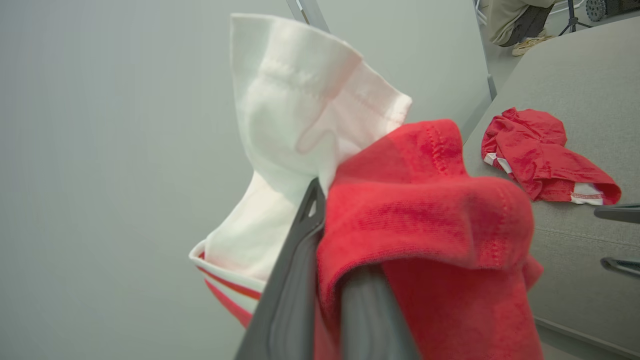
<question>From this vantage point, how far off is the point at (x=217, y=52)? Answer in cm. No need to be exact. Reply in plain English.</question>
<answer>About 50 cm from the camera.</answer>
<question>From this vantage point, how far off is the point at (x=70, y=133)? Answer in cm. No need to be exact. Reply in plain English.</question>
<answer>About 37 cm from the camera.</answer>
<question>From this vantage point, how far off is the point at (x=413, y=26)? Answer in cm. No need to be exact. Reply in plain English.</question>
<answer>About 85 cm from the camera.</answer>
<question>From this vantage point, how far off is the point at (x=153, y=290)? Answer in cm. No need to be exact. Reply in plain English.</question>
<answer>About 48 cm from the camera.</answer>
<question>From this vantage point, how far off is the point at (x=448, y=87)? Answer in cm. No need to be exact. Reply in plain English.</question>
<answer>About 102 cm from the camera.</answer>
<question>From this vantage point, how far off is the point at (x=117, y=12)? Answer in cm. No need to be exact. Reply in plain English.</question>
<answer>About 38 cm from the camera.</answer>
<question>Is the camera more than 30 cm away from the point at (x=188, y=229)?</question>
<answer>yes</answer>
